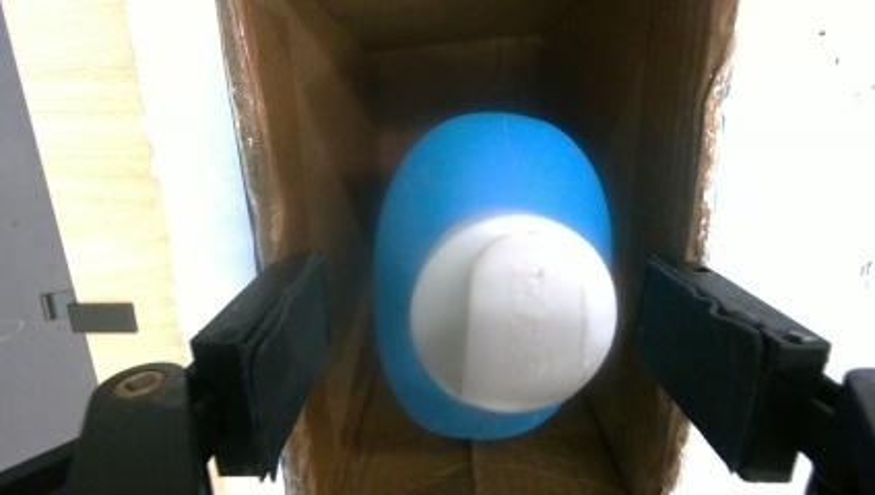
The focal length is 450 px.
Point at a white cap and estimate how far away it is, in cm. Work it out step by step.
Pixel: (514, 300)
Opposite edges: (411, 313), (616, 313)
Size in pixels = 616 - 411 = 205 px
Real size ≈ 3.3 cm
Distance = focal length × real size / size in pixels = 450 × 3.3 / 205 = 7.2 cm
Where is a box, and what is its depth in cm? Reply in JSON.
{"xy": [355, 71], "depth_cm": 19.3}
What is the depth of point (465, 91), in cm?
24.4
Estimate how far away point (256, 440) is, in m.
0.065
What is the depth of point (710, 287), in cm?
7.6
